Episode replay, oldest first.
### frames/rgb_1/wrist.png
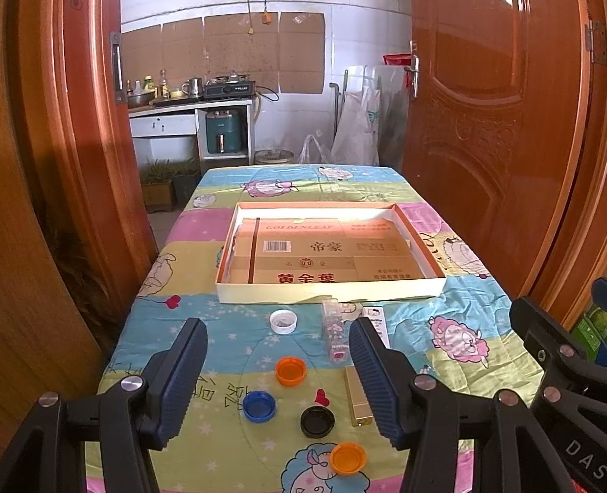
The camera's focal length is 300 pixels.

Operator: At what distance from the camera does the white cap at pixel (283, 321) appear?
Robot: 33.7 centimeters
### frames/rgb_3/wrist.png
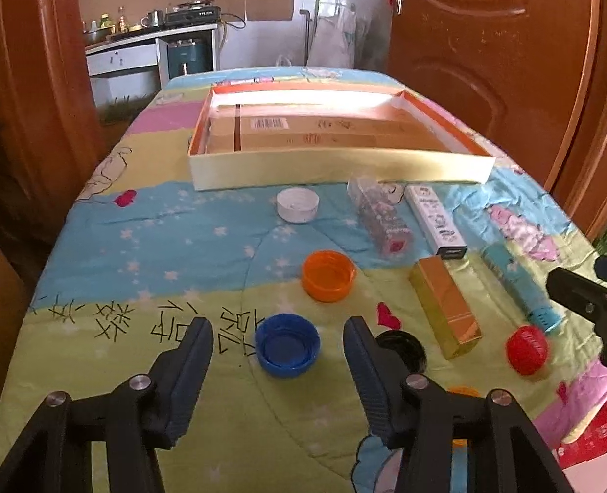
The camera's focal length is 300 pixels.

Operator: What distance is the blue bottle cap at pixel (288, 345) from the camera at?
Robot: 14.3 centimeters
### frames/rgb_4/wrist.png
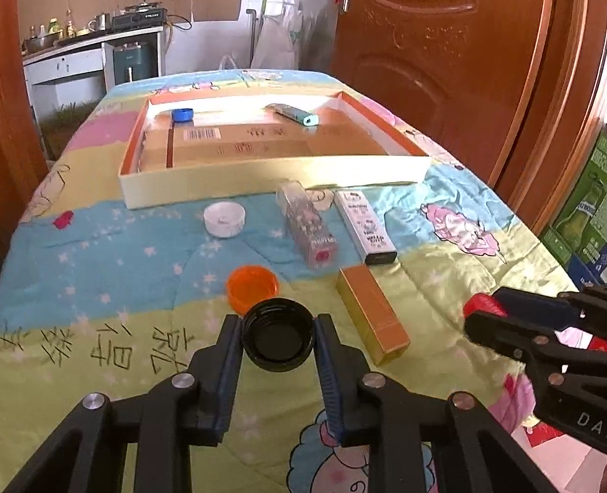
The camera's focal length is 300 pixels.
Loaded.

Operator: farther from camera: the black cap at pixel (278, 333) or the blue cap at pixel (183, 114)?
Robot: the blue cap
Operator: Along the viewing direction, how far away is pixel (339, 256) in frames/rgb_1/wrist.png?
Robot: 45.2 centimeters
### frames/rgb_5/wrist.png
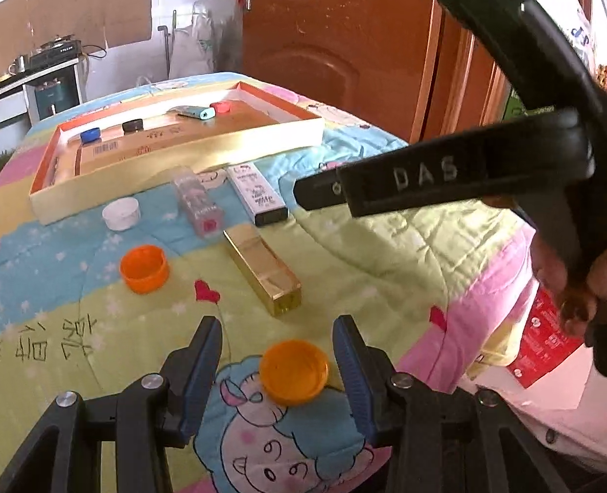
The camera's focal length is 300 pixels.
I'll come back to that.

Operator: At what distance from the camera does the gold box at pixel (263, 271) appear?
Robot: 16.0 centimeters
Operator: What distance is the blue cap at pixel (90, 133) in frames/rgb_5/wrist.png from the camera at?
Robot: 30.7 centimeters
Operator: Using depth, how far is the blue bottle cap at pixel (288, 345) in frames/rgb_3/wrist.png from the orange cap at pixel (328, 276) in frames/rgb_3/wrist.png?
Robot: 4.9 centimeters
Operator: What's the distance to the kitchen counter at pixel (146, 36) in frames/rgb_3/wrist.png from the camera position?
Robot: 117.0 centimeters
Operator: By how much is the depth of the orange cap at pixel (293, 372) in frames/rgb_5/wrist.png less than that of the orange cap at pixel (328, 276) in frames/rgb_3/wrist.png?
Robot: 4.7 centimeters
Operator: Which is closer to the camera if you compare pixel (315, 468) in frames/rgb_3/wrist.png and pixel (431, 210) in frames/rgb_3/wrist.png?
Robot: pixel (315, 468) in frames/rgb_3/wrist.png
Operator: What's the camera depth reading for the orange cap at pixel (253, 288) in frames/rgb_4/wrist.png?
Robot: 17.6 centimeters
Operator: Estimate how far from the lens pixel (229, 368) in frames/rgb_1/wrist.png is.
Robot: 28.8 centimeters
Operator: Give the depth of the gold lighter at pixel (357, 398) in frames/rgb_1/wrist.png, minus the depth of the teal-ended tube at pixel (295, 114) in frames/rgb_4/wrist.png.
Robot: -11.4 centimeters
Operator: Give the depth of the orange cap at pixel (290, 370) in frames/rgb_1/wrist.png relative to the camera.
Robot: 28.5 centimeters
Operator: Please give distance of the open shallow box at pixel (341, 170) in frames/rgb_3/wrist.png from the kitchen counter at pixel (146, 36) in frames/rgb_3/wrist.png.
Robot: 166.7 centimeters
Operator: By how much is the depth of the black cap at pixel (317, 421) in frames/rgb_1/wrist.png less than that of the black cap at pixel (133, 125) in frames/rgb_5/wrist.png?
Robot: 9.1 centimeters
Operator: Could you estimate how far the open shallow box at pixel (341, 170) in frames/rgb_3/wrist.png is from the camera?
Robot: 24.8 centimeters
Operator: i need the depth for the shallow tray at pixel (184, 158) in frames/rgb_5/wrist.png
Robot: 24.2 centimeters
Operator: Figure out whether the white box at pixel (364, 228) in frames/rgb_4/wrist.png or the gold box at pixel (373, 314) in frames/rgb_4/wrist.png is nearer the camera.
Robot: the gold box
